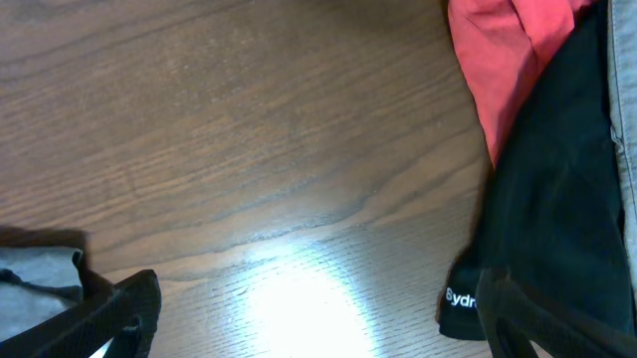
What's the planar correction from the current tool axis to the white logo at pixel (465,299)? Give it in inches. The gripper should go 4.6in right and 4.7in down.
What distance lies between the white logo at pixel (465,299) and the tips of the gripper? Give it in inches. It measures 8.0in.
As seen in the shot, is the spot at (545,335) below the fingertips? Yes.
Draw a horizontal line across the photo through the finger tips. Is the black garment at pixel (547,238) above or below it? In the photo, the black garment at pixel (547,238) is above the finger tips.
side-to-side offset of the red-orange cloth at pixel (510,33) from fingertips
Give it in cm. That's 13.4cm right.
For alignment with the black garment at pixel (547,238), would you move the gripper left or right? The black garment at pixel (547,238)? right.
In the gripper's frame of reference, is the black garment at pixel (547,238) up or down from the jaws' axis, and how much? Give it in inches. Move the gripper 2.6in down.
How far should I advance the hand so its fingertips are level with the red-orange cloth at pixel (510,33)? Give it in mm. About 173mm along the axis.
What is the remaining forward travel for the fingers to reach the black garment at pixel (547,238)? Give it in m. Around 0.124m to go.
